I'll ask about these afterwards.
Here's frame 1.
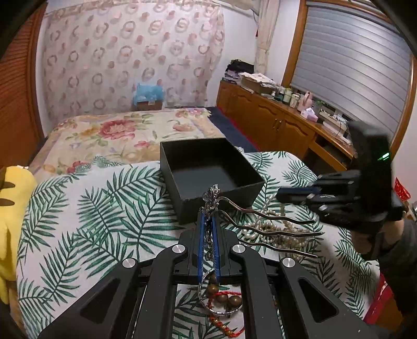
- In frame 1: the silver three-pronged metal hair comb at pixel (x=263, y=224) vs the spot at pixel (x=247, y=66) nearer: silver three-pronged metal hair comb at pixel (x=263, y=224)
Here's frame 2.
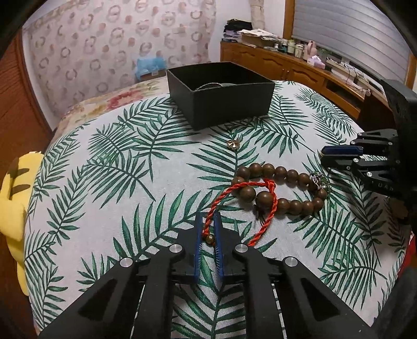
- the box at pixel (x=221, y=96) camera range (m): 0.174
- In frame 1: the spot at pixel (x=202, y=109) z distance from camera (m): 1.380
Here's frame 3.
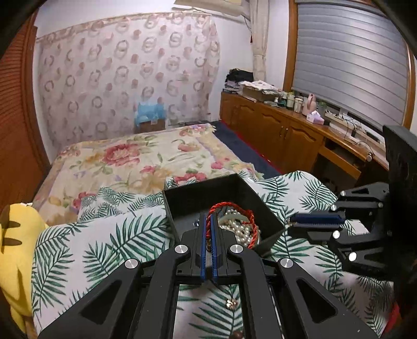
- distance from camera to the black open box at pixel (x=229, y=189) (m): 0.275
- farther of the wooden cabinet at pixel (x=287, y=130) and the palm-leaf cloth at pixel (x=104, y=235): wooden cabinet
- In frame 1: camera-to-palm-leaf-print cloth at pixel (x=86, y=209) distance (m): 0.190
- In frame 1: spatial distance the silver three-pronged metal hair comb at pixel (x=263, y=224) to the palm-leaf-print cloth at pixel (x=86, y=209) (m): 0.280
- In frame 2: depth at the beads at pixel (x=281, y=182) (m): 0.154
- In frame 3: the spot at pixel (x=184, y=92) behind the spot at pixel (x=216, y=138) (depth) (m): 0.584
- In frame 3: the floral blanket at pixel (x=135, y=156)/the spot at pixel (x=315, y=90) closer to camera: floral blanket at pixel (x=135, y=156)
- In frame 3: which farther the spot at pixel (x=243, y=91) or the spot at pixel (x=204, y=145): spot at pixel (x=243, y=91)
